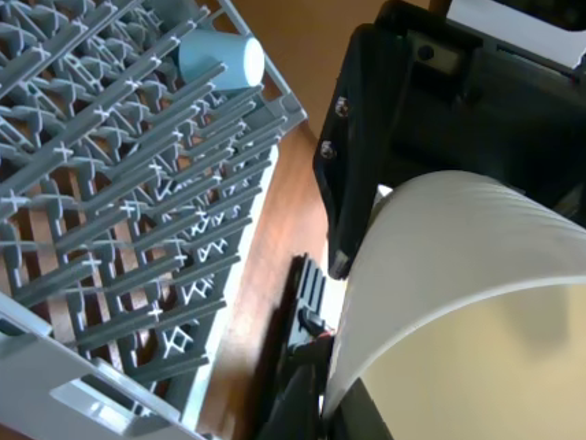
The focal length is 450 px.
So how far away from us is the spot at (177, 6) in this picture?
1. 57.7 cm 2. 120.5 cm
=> 1
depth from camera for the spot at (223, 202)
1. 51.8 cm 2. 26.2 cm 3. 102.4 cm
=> 1
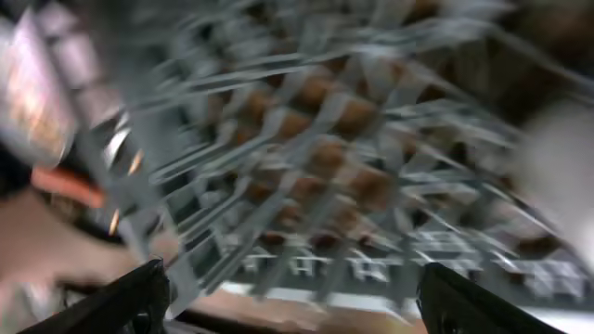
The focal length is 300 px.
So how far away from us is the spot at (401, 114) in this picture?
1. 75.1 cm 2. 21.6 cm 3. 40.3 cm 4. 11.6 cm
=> 2
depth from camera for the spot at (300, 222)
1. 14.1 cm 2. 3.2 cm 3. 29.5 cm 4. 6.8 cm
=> 3
